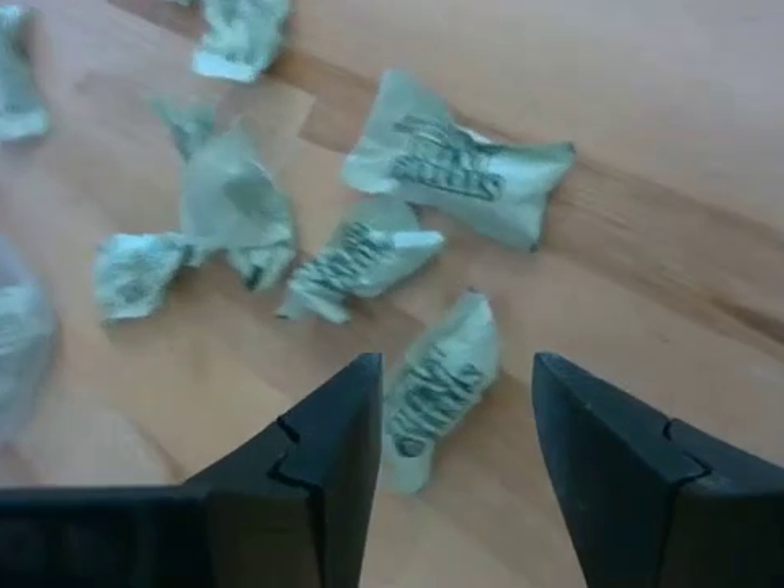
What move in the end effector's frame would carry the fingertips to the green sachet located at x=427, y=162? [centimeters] Move the gripper 0.8 centimeters to the left, 3.8 centimeters up and 4.8 centimeters forward.
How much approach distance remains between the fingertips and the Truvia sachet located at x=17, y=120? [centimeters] Roughly 13.2 centimeters.
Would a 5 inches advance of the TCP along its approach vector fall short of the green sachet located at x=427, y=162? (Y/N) N
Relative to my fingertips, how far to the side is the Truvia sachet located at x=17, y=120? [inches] It's 6.9 inches to the left.
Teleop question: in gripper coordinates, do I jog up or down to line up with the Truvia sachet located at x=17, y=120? Go up.
